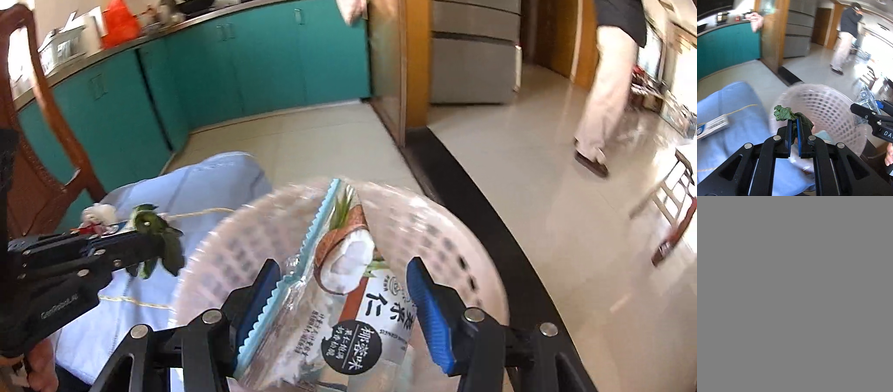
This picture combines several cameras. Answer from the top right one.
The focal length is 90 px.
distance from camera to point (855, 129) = 25 centimetres
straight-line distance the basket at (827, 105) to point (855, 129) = 14 centimetres
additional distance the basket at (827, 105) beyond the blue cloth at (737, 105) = 9 centimetres
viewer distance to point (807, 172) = 15 centimetres
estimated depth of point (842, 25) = 108 centimetres
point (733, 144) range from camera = 18 centimetres
